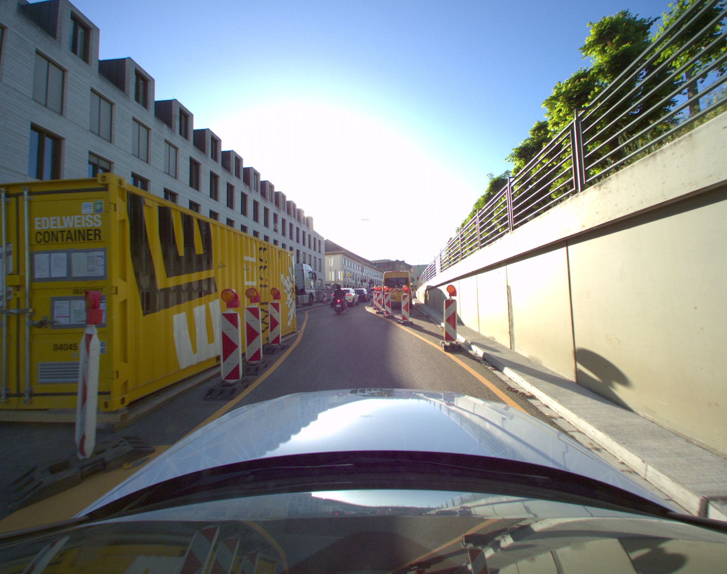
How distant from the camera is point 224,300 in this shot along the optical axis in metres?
5.04

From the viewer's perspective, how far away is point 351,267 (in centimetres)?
7545

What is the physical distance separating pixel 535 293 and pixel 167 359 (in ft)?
19.0

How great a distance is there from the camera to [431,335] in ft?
27.2

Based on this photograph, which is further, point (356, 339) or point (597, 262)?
point (356, 339)

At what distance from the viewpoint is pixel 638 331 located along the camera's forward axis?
2.81 meters

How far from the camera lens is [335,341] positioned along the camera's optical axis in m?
7.54

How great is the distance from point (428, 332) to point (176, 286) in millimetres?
6967

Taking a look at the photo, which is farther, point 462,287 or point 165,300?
point 462,287

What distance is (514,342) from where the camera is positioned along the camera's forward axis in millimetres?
5598

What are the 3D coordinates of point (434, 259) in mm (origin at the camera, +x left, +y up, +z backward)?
(-3990, 1552, -16352)

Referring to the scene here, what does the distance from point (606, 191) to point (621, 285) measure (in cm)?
105

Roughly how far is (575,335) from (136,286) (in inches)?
213

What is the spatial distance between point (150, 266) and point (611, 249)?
5492mm

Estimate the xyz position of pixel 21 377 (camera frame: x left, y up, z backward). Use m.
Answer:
(4.06, -1.06, -3.18)

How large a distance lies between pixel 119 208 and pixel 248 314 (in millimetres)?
2526

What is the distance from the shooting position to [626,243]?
9.54 ft

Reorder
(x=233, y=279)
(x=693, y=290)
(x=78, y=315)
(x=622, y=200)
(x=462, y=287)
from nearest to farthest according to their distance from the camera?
(x=693, y=290), (x=622, y=200), (x=78, y=315), (x=233, y=279), (x=462, y=287)

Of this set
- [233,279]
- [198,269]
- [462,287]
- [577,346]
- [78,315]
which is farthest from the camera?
[462,287]

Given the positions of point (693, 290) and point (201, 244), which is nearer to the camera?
point (693, 290)

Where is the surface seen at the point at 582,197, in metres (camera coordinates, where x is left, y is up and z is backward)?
(-2.65, 1.07, -3.37)

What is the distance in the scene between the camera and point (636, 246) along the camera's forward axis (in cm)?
279

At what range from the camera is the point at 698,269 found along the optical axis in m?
2.25
